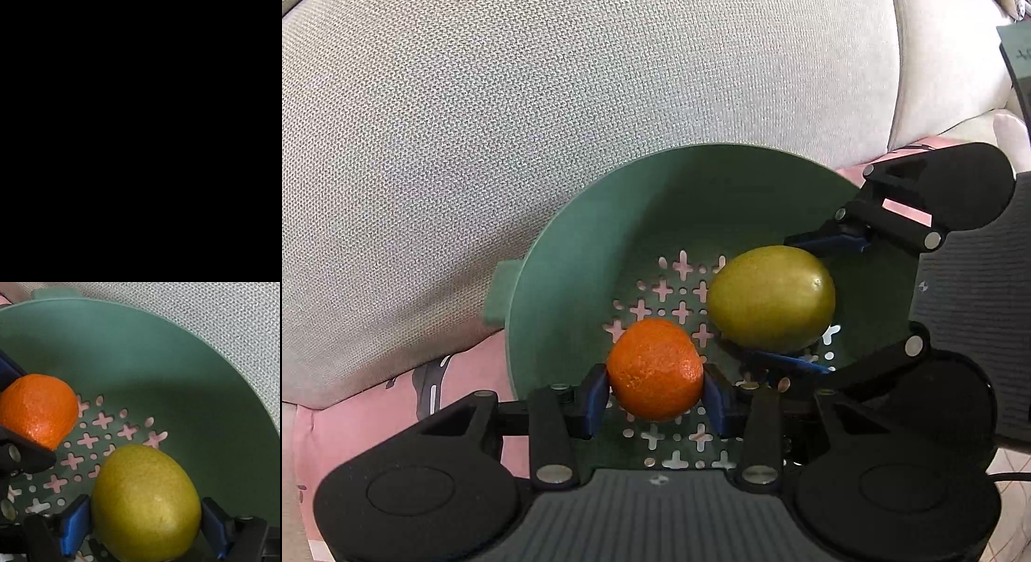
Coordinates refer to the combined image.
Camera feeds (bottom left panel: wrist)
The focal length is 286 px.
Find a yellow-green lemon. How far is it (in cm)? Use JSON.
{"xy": [144, 504], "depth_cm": 11.5}
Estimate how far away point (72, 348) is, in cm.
18.2
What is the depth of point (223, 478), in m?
0.171
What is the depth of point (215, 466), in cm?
17.8
